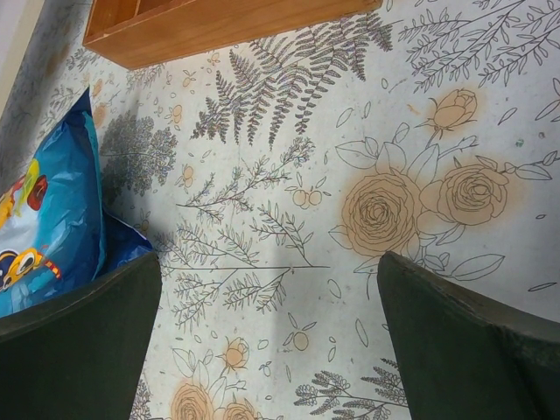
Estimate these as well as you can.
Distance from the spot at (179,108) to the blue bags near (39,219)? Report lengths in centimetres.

I'd say 13.3 centimetres.

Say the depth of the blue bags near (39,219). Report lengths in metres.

Approximately 0.268 metres.

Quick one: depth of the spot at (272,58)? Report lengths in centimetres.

Estimated at 24.8 centimetres.

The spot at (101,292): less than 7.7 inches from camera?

yes

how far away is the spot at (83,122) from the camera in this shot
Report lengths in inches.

The spot at (83,122) sits about 11.5 inches away.

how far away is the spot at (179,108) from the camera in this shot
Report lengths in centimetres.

That's 30.3 centimetres.

